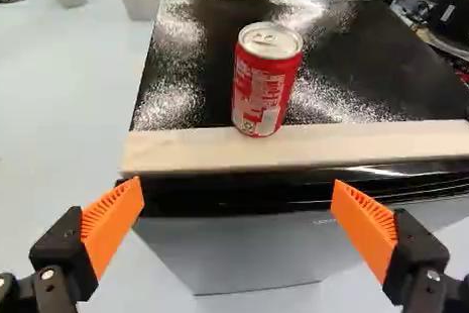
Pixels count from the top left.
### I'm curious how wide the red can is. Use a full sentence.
The real width of the red can is roughly 5.6 cm.

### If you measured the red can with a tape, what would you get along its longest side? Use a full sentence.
Lengthwise, the red can comes in at around 11.3 cm.

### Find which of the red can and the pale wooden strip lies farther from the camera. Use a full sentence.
Of the red can and the pale wooden strip, the more distant from the viewpoint is the pale wooden strip.

